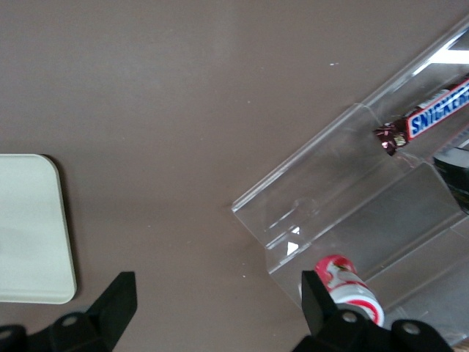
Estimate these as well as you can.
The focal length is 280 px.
the red-lidded bottle at column 343, row 282 separation from fingertips: 19.3 cm
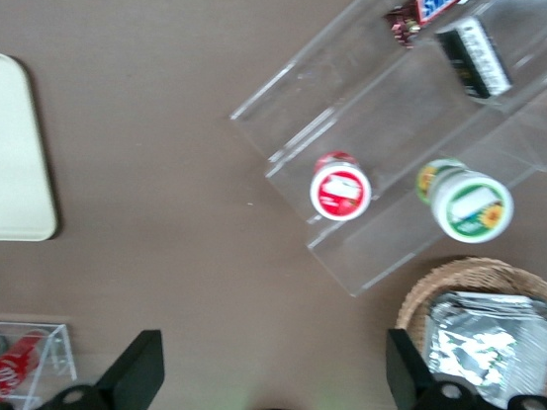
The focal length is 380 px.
the red-lidded bottle at column 339, row 189 separation from fingertips: 22.0 cm
